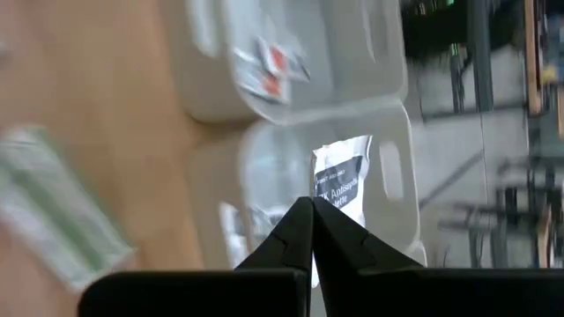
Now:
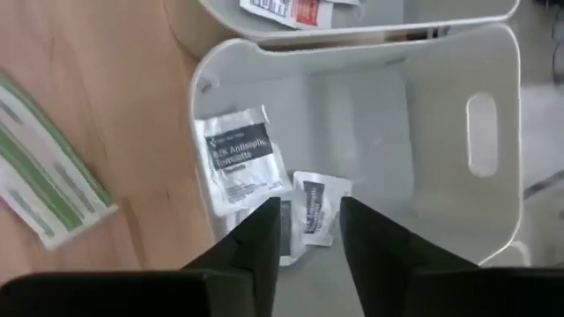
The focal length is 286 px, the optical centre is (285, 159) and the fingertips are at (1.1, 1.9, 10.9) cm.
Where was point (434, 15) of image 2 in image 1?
[354, 89]
